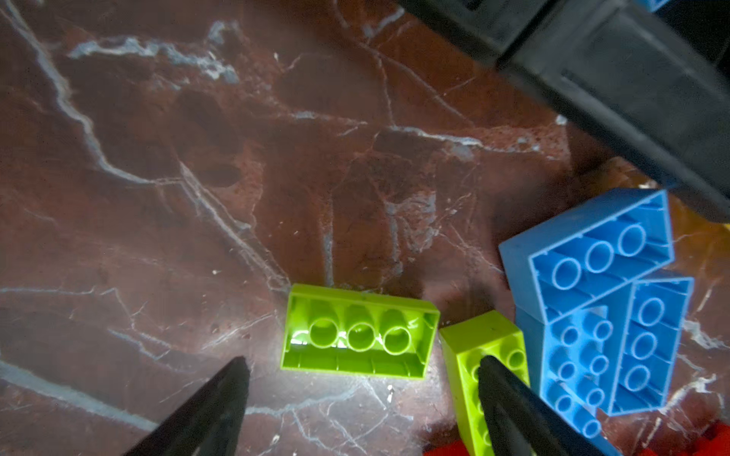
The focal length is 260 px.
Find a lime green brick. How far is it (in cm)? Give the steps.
Pixel: (356, 333)
Endpoints: (285, 325), (432, 343)
Span in pixels = sqrt((432 - 285)^2 + (343 - 325)^2) = 148 px
Physical span ≈ 6.4 cm
Distance from the camera = focal length * physical span / span in pixels = 260 * 6.4 / 148 = 11.2 cm
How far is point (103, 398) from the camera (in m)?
0.111
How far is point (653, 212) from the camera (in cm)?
10.8
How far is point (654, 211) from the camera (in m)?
0.108
